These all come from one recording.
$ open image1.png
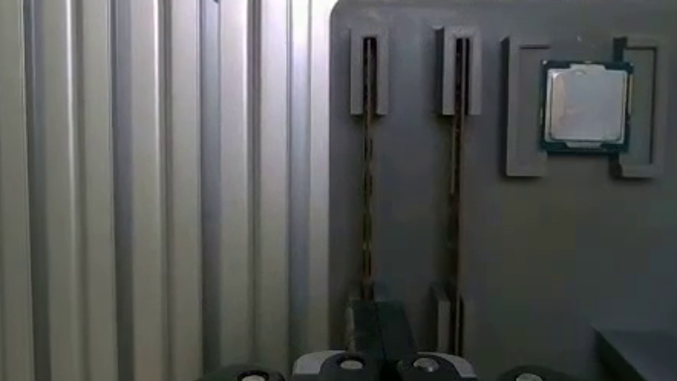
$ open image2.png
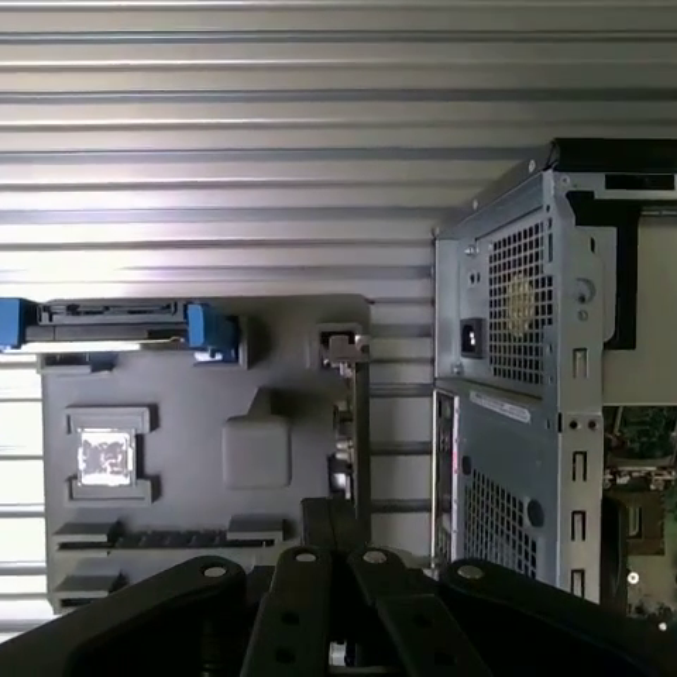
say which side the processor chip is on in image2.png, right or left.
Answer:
left
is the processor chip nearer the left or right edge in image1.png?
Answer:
right
